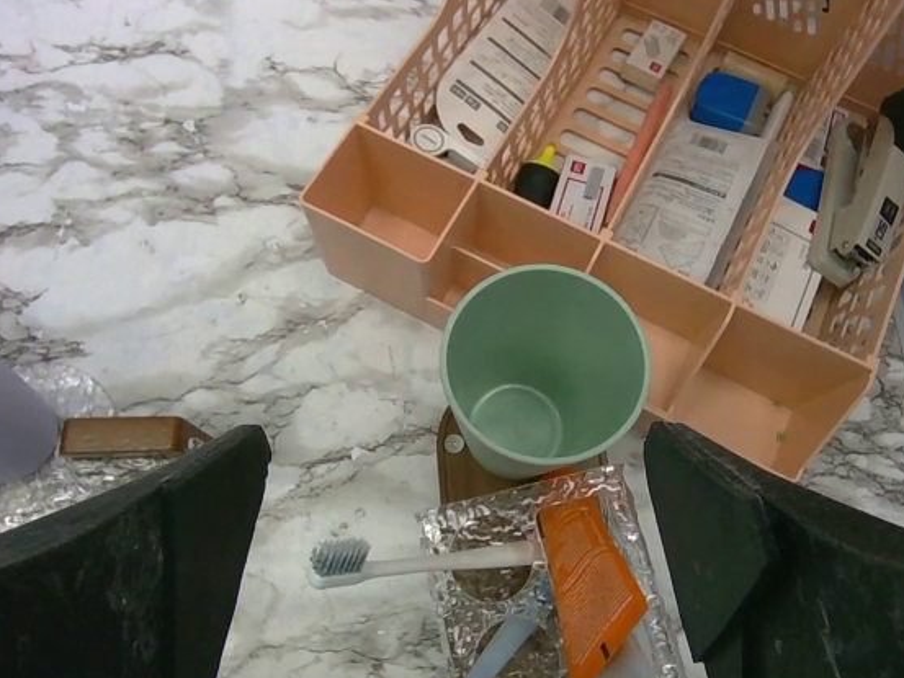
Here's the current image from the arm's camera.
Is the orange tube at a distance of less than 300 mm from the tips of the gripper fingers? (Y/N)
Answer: Y.
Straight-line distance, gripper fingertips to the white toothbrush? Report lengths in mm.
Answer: Around 138 mm.
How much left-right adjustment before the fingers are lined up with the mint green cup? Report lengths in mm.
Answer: 42 mm right.
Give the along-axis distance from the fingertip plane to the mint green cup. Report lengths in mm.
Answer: Around 143 mm.
